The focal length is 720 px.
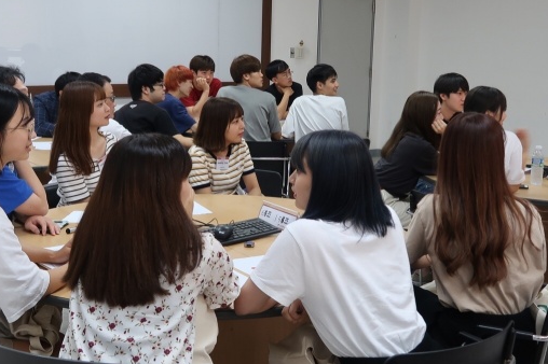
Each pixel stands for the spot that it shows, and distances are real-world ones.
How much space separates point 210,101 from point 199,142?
0.80ft

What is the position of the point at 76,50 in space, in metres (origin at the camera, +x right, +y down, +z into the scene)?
(-1.91, -1.28, 7.01)

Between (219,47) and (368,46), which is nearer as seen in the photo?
(219,47)

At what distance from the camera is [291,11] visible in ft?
28.4

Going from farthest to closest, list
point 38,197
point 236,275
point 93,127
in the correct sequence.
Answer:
point 93,127
point 38,197
point 236,275

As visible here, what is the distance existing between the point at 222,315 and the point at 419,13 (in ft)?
26.8

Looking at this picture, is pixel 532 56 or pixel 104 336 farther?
pixel 532 56

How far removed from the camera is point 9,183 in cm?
269

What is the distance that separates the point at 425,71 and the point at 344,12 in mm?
1373

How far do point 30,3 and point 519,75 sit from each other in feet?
18.1

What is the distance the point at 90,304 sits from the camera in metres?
1.83

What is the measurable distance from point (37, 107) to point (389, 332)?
4.09 meters

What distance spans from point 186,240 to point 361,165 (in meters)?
0.53

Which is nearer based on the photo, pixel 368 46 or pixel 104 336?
pixel 104 336

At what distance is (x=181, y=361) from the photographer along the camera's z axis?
1845 mm

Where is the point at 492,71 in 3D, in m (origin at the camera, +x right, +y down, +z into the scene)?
(2.70, -1.37, 8.80)

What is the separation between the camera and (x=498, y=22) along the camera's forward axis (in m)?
8.65

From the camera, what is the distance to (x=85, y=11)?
7004 mm

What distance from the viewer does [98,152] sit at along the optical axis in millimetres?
3470

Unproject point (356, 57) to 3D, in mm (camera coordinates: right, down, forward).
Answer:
(1092, -1647, 9464)

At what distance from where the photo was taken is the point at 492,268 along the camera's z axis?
2.30 metres

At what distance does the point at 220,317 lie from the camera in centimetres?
207

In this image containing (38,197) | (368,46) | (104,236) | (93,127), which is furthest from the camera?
(368,46)
